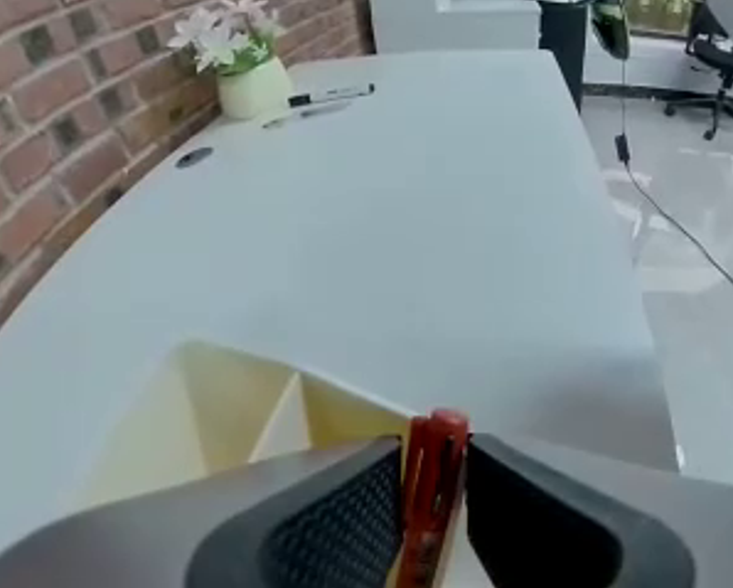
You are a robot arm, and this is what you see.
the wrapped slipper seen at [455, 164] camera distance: not in this picture
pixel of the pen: [426, 522]
